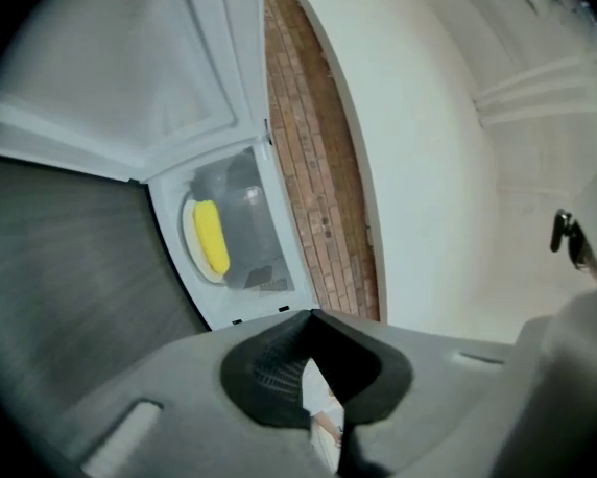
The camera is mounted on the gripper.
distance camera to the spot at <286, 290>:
31 centimeters
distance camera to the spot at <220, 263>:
32 centimeters
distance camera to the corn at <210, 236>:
30 centimeters
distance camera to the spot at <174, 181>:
25 centimeters
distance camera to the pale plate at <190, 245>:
27 centimeters
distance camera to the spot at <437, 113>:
56 centimeters
